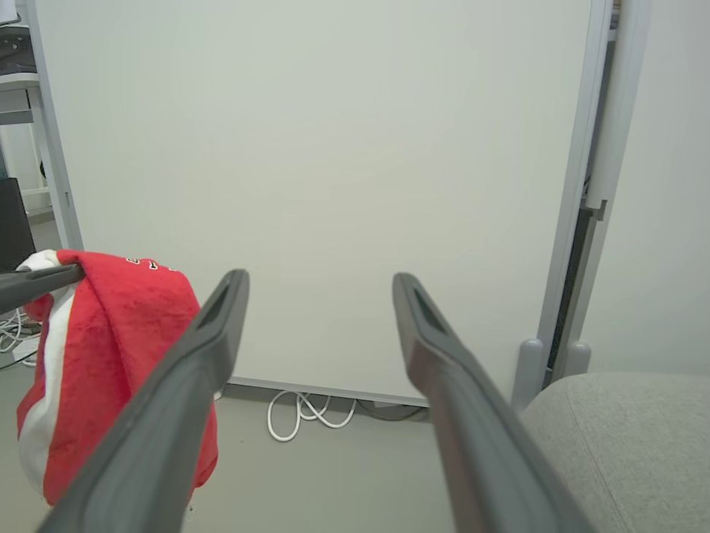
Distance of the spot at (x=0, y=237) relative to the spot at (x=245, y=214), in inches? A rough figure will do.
70
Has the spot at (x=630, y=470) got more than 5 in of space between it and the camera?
Yes
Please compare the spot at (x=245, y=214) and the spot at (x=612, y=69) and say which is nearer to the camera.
spot at (x=612, y=69)
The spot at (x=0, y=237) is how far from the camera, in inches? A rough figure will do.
63
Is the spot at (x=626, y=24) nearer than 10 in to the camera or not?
No
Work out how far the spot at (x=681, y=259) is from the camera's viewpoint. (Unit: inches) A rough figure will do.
25
